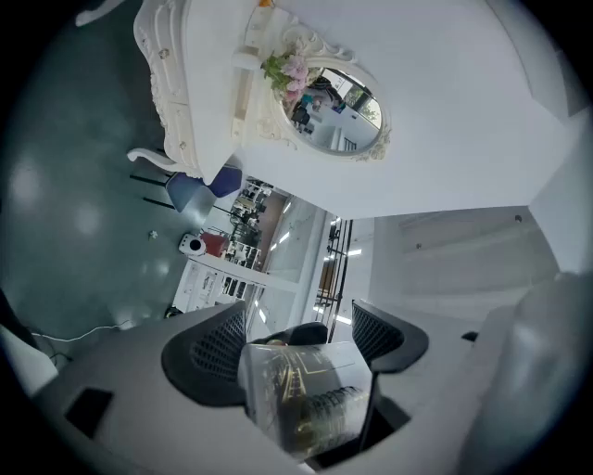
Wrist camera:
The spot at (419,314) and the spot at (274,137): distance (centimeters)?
489.2cm

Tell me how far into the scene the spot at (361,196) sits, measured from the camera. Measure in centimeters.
The spot at (361,196) sits about 109.4cm away.

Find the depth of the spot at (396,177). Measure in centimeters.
Looks like 78.3cm.

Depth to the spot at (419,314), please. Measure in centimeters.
It's about 282.2cm away.

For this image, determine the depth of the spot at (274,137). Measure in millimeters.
758mm, roughly.

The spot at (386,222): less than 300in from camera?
Yes

